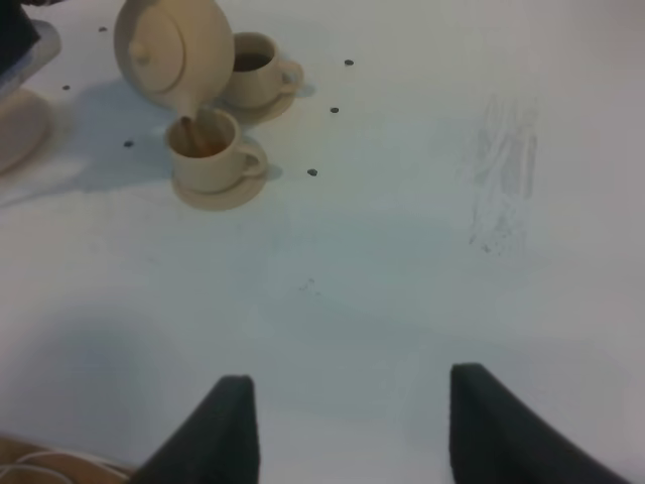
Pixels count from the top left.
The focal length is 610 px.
### Move the end effector until it points at the teapot seen at (169, 45) — how far in each direction, sideways and vertical in centimetres?
10.1 left and 4.3 up

### Give me the range from the camera to the teapot seen at (169, 45). (in centimetres)
39.3

